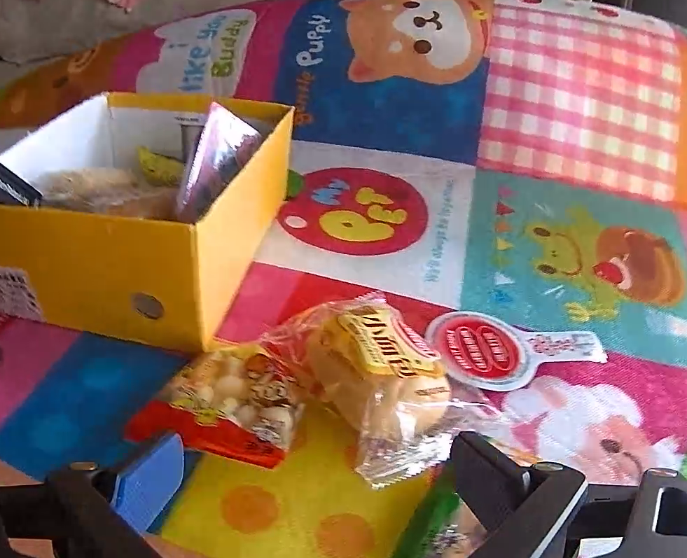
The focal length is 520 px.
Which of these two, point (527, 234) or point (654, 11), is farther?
point (654, 11)

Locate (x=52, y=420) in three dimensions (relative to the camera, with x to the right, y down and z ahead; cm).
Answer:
(-13.9, 6.6, 21.7)

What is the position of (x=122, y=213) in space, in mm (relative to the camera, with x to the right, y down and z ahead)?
(-135, -42, 299)

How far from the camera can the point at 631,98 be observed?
1.404 ft

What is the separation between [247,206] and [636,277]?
11.58 inches

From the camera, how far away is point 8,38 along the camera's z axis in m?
1.226

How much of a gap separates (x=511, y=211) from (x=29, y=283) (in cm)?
36.0

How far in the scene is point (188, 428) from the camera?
0.667 feet

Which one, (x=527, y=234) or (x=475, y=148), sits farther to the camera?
(x=475, y=148)

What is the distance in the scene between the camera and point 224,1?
106.4 centimetres

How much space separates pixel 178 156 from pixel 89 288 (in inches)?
7.52

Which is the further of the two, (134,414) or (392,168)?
(392,168)

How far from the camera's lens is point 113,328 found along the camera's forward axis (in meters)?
0.259

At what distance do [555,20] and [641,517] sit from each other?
51.2 cm

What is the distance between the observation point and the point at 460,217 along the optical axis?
0.413 metres

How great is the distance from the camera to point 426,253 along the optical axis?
14.50 inches

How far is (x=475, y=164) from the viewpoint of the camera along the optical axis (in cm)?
46.2

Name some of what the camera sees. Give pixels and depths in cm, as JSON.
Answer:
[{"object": "green packet", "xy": [427, 529], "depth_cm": 18.5}, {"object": "colourful cartoon play mat", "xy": [588, 74], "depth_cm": 43.3}, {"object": "red-edged snack bag", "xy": [231, 403], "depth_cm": 21.7}, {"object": "wrapped bun", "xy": [378, 382], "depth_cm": 21.0}, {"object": "round red-and-white card", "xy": [490, 358], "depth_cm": 28.6}]
